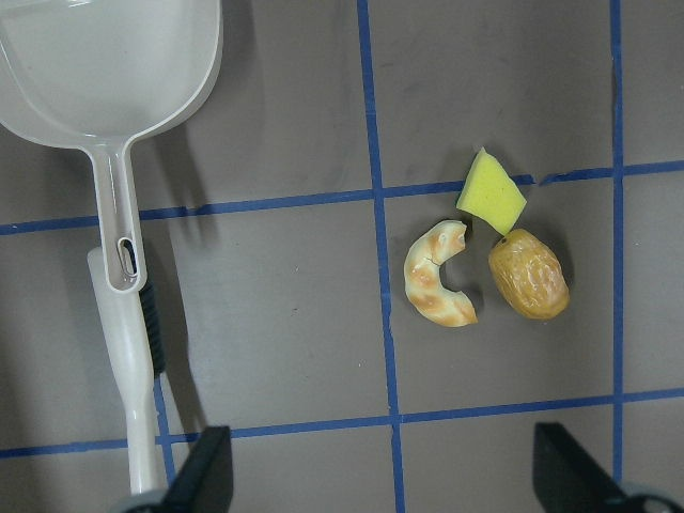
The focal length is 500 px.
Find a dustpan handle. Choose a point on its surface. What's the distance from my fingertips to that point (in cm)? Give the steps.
Where the fingertips would meet: at (381, 436), depth ≈ 16.0 cm
Dustpan handle: at (114, 189), depth ≈ 41.5 cm
Forward = object depth - fingertip depth = 41.5 - 16.0 = 25.5 cm
Right of the fingertips ≈ -20.4 cm
Down from the fingertips ≈ -11.5 cm
Distance = √(forward² + right² + down²) = √(25.5² + (-20.4)² + (-11.5)²) = 34.6 cm
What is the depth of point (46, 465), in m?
0.529
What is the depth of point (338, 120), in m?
0.476
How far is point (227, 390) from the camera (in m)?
0.518
